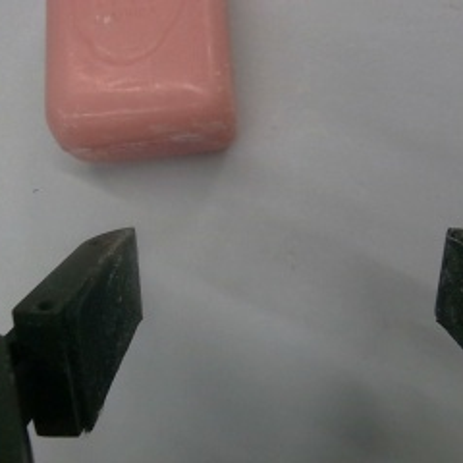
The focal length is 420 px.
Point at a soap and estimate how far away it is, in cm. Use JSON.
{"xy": [137, 76], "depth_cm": 11.1}
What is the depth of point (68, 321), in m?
0.065
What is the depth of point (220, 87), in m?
0.112
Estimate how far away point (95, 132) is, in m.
0.113
